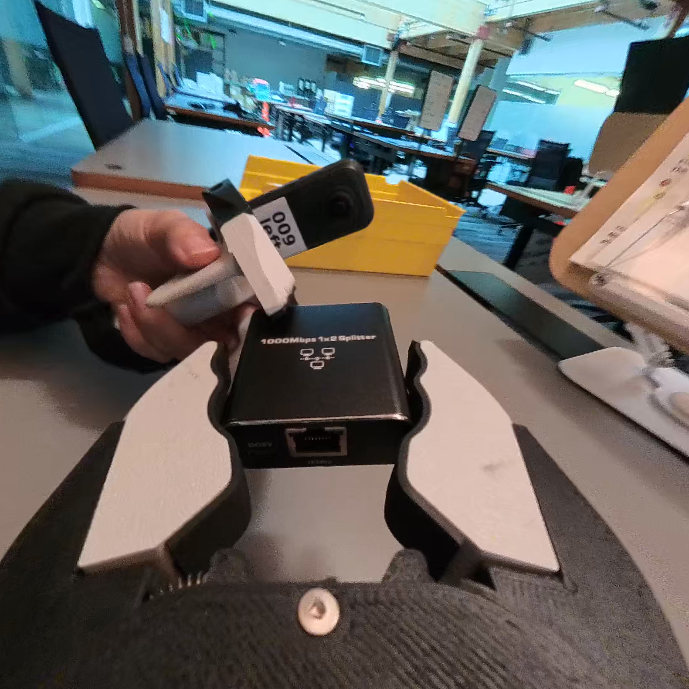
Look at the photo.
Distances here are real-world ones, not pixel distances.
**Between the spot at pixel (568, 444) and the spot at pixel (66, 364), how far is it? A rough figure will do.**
40 cm

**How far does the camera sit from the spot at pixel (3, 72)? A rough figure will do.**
375 cm

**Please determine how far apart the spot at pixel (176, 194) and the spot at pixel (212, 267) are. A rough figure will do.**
64 cm

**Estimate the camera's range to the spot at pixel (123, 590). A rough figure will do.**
5 cm

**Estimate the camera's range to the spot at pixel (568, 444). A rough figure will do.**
29 cm

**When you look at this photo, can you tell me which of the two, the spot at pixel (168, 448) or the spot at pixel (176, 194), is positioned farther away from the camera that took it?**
the spot at pixel (176, 194)

